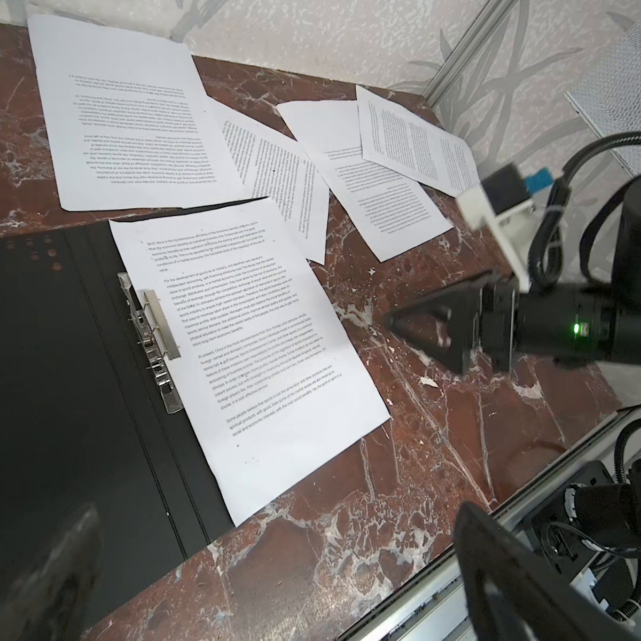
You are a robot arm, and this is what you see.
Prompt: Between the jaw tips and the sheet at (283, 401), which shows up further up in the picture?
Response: The sheet at (283, 401).

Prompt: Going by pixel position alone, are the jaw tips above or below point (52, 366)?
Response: Below.

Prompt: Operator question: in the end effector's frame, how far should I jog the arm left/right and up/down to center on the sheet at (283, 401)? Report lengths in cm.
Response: 1.1 cm right and 15.0 cm down.

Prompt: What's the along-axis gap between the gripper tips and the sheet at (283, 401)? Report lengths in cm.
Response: 23.4 cm.

